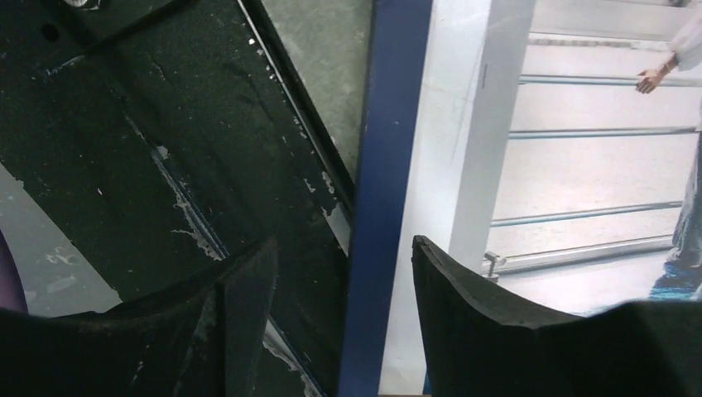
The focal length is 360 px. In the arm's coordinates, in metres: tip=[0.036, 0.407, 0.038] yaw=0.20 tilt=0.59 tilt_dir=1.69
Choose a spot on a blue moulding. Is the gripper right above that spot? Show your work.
Blue moulding: at (398, 18)
Spot straight below the gripper: (343, 220)
Error right in the picture ≈ 0.023 m
Error up in the picture ≈ 0.087 m
Picture right, in the arm's axes = (cos(yaw), sin(yaw)) = (cos(0.20), sin(0.20)) = (0.980, 0.199)
Picture up, in the arm's axes = (-sin(yaw), cos(yaw)) = (-0.199, 0.980)
Move = error right · picture right + error up · picture up = 0.023 · (0.980, 0.199) + 0.087 · (-0.199, 0.980) = (0.005, 0.090) m
New position = tip + move = (0.036, 0.407) + (0.005, 0.090) = (0.041, 0.497) m
Length of the move = √(0.005² + 0.090²) = 0.090 m
Lined up (within 0.02 m)? 0.090 ≥ 0.02, so no
